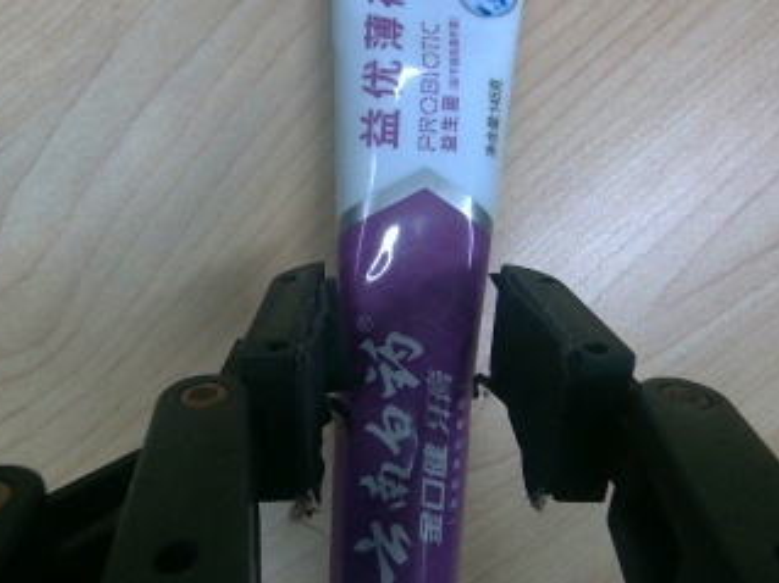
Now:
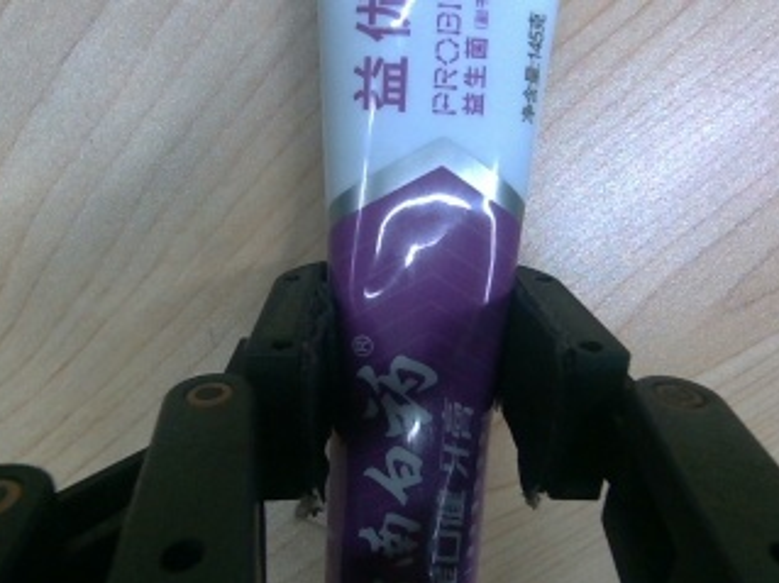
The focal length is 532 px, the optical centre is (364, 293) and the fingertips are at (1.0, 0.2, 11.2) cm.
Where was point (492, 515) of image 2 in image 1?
[478, 493]
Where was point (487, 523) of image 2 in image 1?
[474, 500]
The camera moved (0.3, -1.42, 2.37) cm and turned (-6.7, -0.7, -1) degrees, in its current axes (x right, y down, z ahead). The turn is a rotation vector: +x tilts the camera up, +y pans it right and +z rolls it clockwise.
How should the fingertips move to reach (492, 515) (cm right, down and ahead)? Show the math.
In image 1: (478, 493)
Lens distortion: small
Corrected for the turn = (478, 493) rotated by (6.7, 0.7, 1) degrees = (478, 427)
Disparity in y = 427 - 515 = -88 px
Pixels from centre = 427 - 293 = 134 px
Depth = (focal length * move down - pixels from centre * move ahead) / disparity = (532 * (-1.42) - 134 * 2.37) / (-88) = (-755.44 - 317.58) / (-88) = -1073.02 / (-88) = 12.2 cm
Right of the camera = (x - centre x) * depth / focal length = (492 - 364) * 12.2 / 532 = 2.9 cm
Down from the camera = (y - centre y) * depth / focal length = (515 - 293) * 12.2 / 532 = 5.1 cm
From the fingertips = (right, down, depth) - fingertips = (2.9, 5.1, 12.2) - (1.0, 0.2, 11.2) = (1.9, 4.9, 1.0) cm
Between the fingers? no
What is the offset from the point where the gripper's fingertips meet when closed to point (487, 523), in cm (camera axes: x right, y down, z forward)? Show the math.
In image 1: (474, 500)
Lens distortion: small
Corrected for the turn = (474, 500) rotated by (6.7, 0.7, 1) degrees = (474, 433)
Disparity in y = 433 - 523 = -90 px
Pixels from centre = 433 - 293 = 140 px
Depth = (focal length * move down - pixels from centre * move ahead) / disparity = (532 * (-1.42) - 140 * 2.37) / (-90) = (-755.44 - 331.8) / (-90) = -1087.24 / (-90) = 12.1 cm
Right of the camera = (x - centre x) * depth / focal length = (487 - 364) * 12.1 / 532 = 2.8 cm
Down from the camera = (y - centre y) * depth / focal length = (523 - 293) * 12.1 / 532 = 5.2 cm
From the fingertips = (right, down, depth) - fingertips = (2.8, 5.2, 12.1) - (1.0, 0.2, 11.2) = (1.8, 5.0, 0.9) cm
Between the fingers? no
